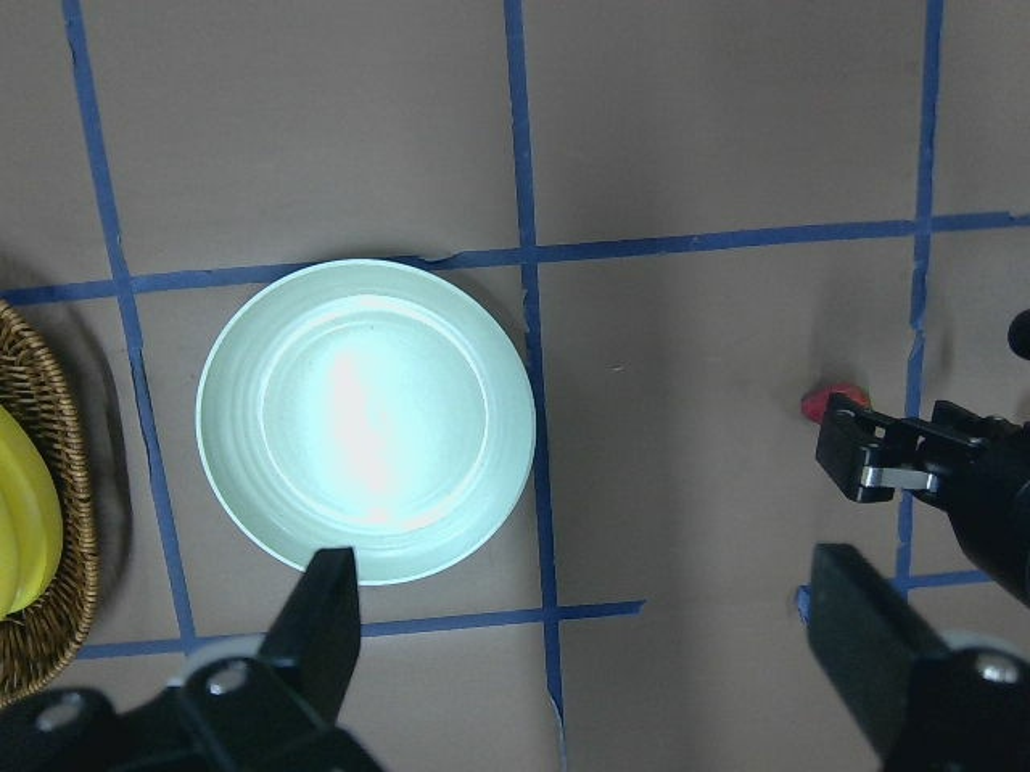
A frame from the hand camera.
(1) Width of the plate located at (366, 418) greater than 50 cm?
A. No
B. Yes
Solution: A
(2) If I'm looking through this camera, how far away is the plate located at (366, 418)?
A. 26.4 cm
B. 45.8 cm
Solution: B
